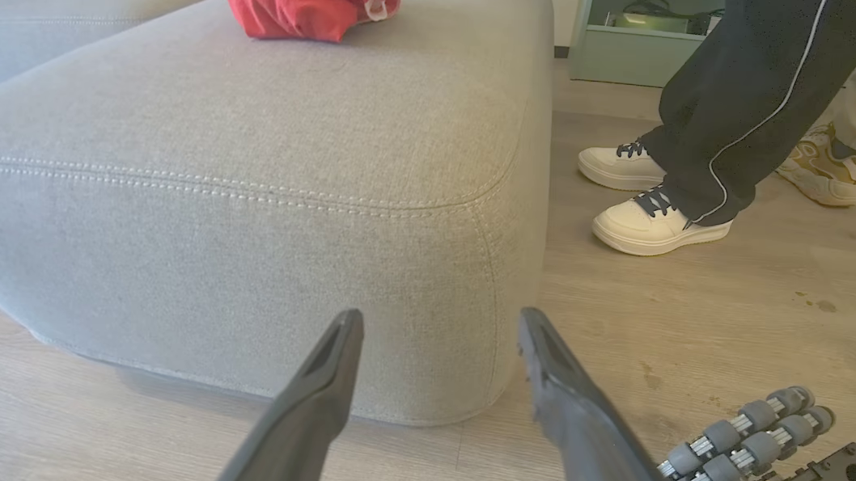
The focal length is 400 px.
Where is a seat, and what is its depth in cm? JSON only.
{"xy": [260, 155], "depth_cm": 25.8}
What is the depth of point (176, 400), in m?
0.500
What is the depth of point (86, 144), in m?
0.271
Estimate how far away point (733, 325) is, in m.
0.608
